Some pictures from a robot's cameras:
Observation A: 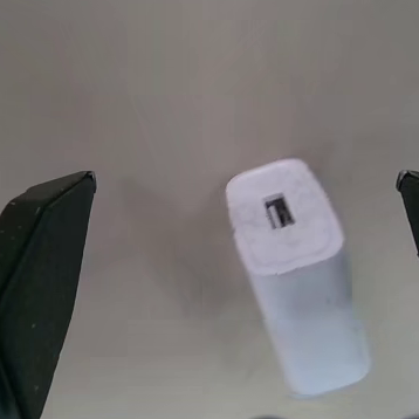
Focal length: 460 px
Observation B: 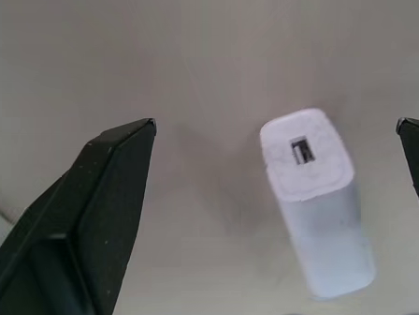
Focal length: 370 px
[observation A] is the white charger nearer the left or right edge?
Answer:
right
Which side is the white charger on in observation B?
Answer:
right
